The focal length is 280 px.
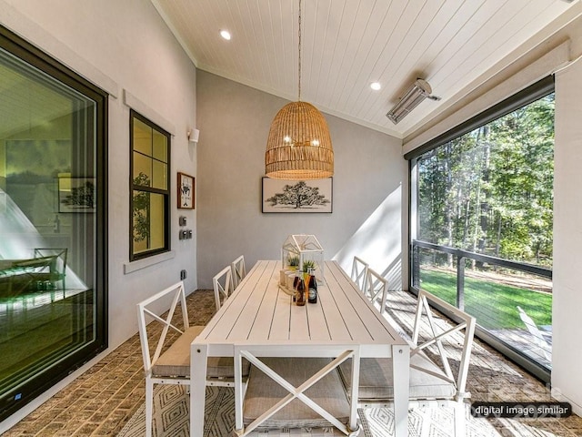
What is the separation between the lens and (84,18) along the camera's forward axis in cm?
223

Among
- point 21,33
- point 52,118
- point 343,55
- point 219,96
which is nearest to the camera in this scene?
point 21,33

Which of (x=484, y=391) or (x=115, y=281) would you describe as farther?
(x=115, y=281)

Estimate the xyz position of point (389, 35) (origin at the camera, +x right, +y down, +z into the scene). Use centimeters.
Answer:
(90, -167, 257)

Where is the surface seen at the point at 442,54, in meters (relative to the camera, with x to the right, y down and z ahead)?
(1.38, -1.50, 2.57)

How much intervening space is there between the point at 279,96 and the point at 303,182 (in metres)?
1.44

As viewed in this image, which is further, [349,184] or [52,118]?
[349,184]

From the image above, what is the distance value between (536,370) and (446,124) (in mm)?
2543

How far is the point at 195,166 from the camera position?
4.56m

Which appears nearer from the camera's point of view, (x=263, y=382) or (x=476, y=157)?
(x=263, y=382)

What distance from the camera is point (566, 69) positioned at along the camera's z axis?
1877 mm

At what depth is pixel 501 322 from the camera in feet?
8.77

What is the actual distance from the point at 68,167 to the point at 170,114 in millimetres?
1827

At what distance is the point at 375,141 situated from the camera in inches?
181

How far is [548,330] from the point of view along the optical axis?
2.19m

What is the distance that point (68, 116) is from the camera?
7.03 ft

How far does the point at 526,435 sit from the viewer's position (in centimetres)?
164

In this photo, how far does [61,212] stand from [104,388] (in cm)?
133

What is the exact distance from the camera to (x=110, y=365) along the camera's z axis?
7.74ft

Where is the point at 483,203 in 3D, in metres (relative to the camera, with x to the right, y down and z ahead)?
(1.99, -0.15, 2.91)

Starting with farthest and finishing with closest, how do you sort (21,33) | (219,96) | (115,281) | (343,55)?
(219,96), (343,55), (115,281), (21,33)

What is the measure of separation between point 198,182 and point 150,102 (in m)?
1.57

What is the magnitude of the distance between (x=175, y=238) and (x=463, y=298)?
3693 millimetres
